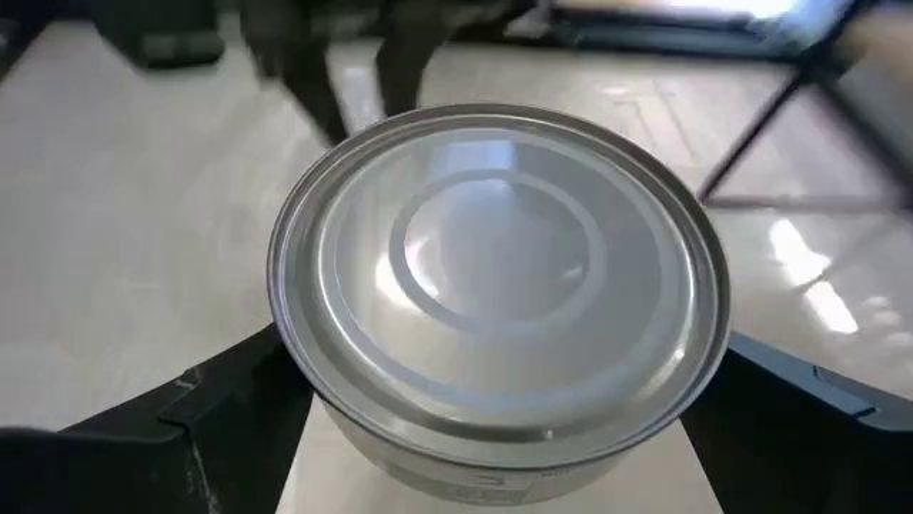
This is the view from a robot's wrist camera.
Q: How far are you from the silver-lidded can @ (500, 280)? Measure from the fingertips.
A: about 0.027 m
